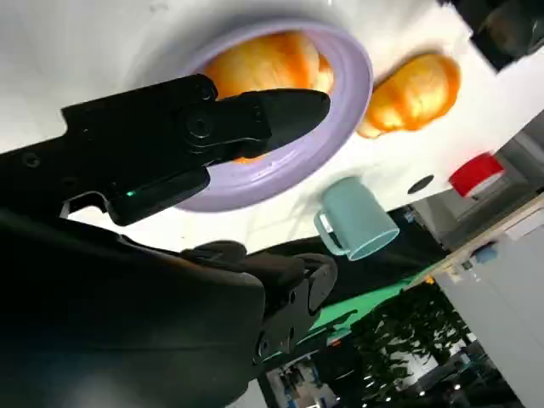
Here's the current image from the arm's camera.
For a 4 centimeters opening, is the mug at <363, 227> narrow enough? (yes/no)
No
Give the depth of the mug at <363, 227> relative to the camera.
16.7 inches
